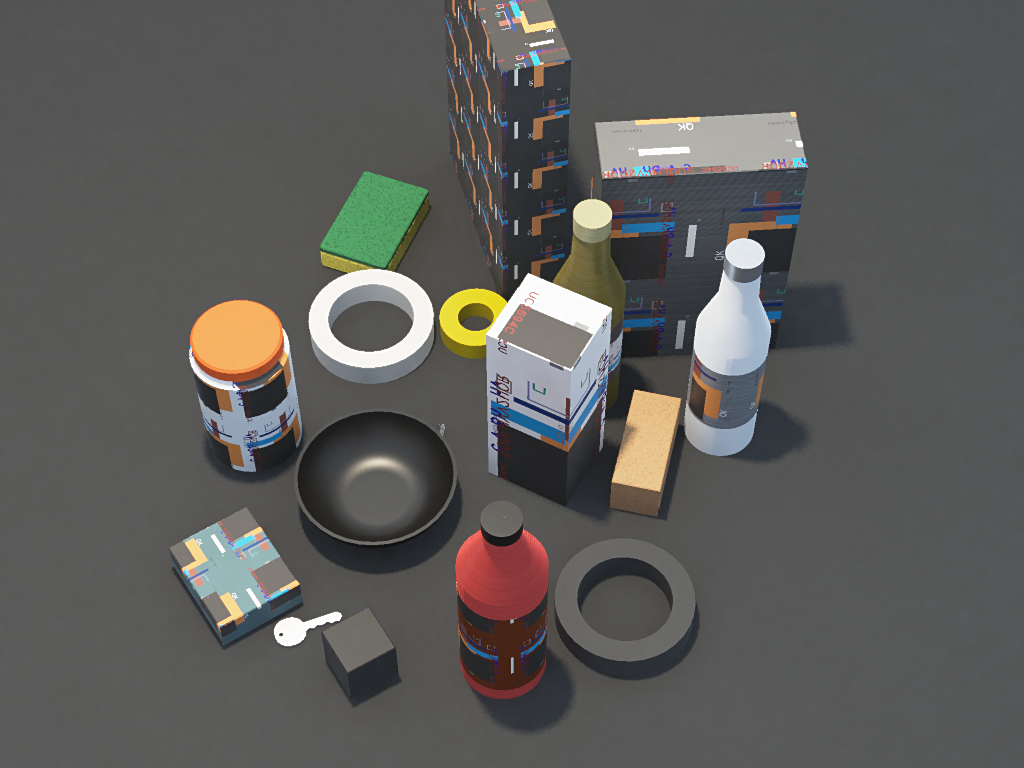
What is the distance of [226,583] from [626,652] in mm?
321

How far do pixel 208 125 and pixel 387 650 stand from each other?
0.628 metres

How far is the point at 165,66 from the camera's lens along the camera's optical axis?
189.4 cm

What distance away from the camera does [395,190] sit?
1.762 meters

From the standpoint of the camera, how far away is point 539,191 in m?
1.597

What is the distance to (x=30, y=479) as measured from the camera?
5.268 feet

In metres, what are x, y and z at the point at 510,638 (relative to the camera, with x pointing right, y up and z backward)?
(-0.001, -0.188, -1.407)

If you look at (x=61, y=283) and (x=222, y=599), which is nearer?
(x=222, y=599)

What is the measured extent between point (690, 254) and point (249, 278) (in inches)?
16.50

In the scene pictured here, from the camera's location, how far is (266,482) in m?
1.604

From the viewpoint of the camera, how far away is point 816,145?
183.1 centimetres

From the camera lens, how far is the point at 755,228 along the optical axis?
5.086ft

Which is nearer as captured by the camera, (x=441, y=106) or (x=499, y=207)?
(x=499, y=207)

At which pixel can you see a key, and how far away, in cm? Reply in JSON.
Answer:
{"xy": [299, 628], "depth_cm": 151.9}

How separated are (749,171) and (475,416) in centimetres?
32.8

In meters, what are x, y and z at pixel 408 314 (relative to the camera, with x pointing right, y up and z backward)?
(-0.093, 0.062, -1.709)

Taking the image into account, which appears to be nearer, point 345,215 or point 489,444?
point 489,444

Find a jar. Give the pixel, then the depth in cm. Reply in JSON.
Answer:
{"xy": [246, 385], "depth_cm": 150.9}

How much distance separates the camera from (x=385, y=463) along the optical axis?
1.610m
